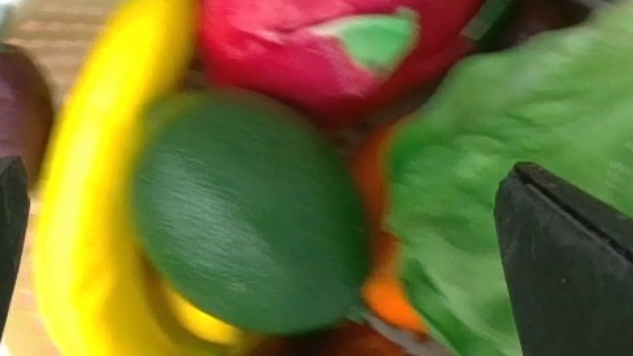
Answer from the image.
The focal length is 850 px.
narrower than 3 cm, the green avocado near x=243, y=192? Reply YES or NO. NO
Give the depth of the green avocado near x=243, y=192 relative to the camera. I'd say 24.1 cm.
